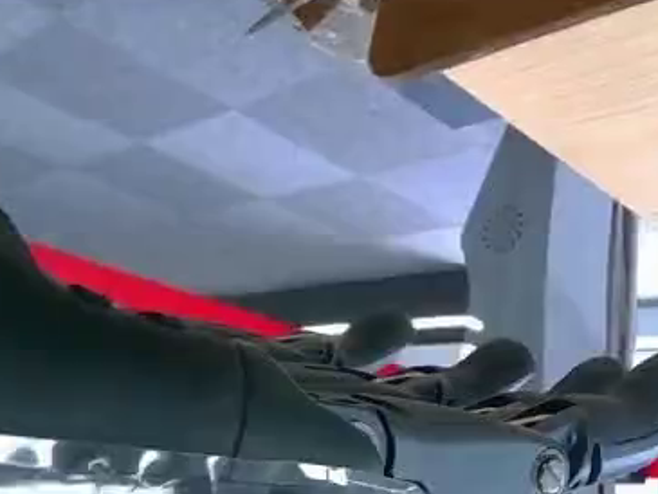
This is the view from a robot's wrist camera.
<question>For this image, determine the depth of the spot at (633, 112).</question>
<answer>It's 17.3 inches away.</answer>
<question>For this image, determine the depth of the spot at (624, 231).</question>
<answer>It's 60.5 inches away.</answer>
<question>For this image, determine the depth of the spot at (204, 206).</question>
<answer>It's 130.1 inches away.</answer>
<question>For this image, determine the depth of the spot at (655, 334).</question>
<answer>It's 137.8 inches away.</answer>
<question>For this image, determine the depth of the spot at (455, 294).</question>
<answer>It's 137.2 inches away.</answer>
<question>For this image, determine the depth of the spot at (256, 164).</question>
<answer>It's 108.4 inches away.</answer>
